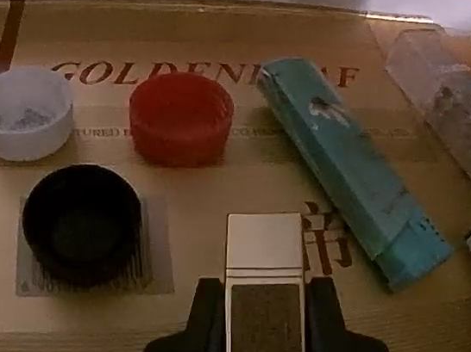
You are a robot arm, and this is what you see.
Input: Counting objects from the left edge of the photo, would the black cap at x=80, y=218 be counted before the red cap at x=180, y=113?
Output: yes
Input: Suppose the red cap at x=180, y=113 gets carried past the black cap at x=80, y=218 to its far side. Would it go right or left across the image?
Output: left
